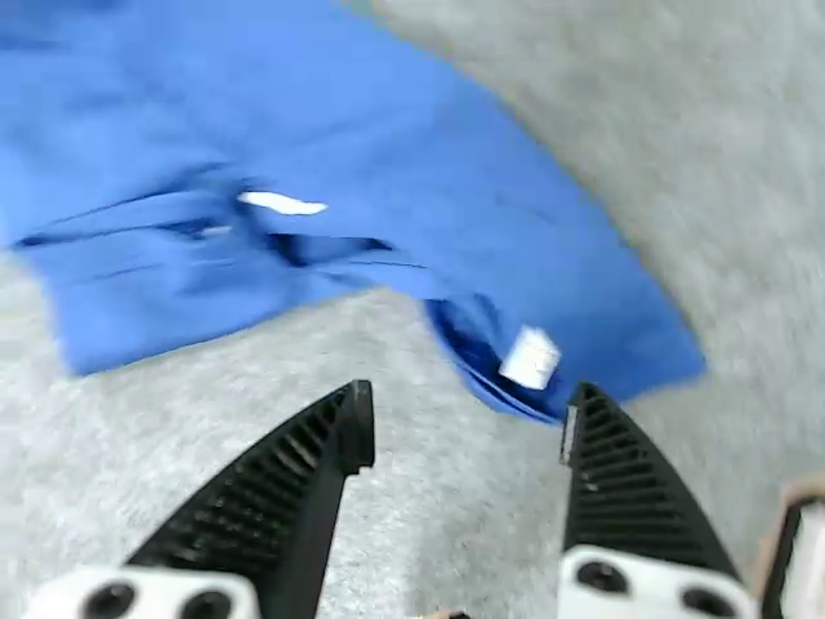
<question>Grasp planning: width of the white tag? A rough figure will do. Tell me briefly.</question>
<answer>Close to 2 cm.</answer>
<question>Please tell me the depth of the blue shirt as seen from the camera. A rough figure will do. Answer in a sentence.</question>
<answer>Its depth is about 26 cm.</answer>
<question>Based on this photo, what's the distance between the white tag near (529,355) and the blue shirt near (388,169)? A rough figure will do. Tell me briefly.</question>
<answer>Looks like 10 cm.</answer>
